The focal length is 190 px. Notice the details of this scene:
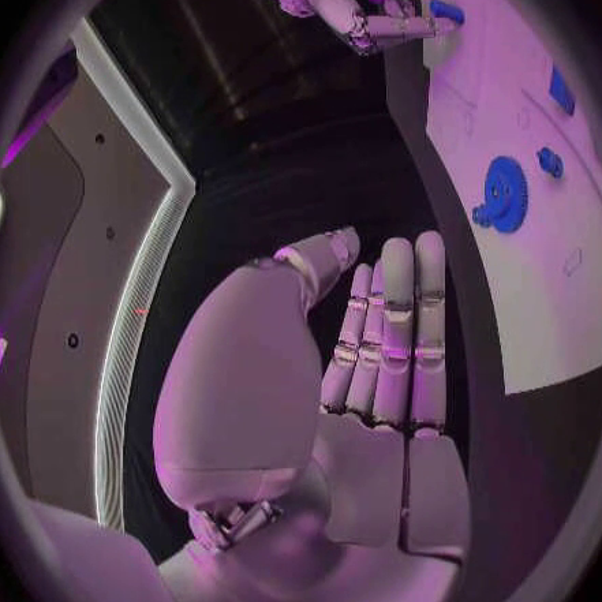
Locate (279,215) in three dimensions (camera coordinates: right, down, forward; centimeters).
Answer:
(-10.1, -31.8, 82.8)

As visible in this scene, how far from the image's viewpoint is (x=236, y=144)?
3.475 ft

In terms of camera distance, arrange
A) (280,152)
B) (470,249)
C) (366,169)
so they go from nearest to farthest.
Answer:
(470,249) < (366,169) < (280,152)

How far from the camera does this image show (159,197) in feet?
3.661

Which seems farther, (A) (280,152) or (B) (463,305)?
(A) (280,152)

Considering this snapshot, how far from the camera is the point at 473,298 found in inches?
8.08

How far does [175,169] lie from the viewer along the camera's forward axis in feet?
3.642

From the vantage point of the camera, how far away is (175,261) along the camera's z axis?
116.5cm

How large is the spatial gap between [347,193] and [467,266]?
1.964 feet

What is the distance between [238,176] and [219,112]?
0.372m

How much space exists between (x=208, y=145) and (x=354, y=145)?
994 millimetres

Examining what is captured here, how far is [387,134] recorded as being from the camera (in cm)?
73.3

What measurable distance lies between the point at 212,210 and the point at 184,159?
51.3 centimetres

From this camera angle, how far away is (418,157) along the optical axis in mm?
321

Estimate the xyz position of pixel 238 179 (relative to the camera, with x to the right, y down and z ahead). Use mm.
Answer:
(-406, -627, 1076)

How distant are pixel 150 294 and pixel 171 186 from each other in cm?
68.9

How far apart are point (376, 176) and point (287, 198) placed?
40.9 centimetres

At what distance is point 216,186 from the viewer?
1178 mm

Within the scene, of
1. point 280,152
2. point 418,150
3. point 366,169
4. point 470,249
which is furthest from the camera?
point 280,152

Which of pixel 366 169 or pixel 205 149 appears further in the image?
pixel 205 149

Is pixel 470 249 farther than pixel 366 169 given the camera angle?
No

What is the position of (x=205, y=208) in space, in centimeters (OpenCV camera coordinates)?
(-67.1, -52.3, 115.9)

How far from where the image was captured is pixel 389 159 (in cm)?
67.8
